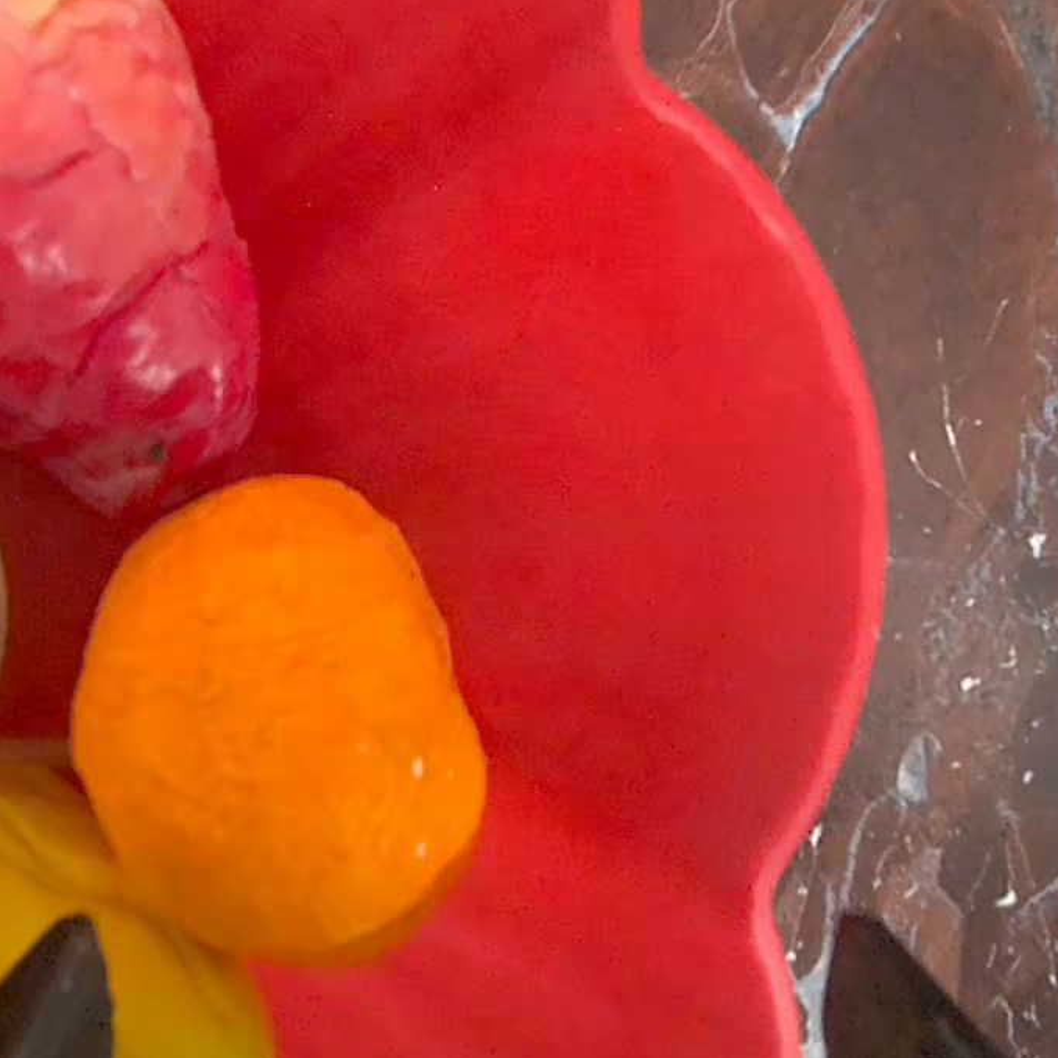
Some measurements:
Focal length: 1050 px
If the small orange located at (x=279, y=748) were pushed a little toward the right edge of the frame, would it get farther from the centre?
[A] no [B] yes
=> A
Where should a robot be, right or left of the small orange located at (x=279, y=748), to pull it away from the side edge of the picture it's nearest?
[A] right [B] left
=> A
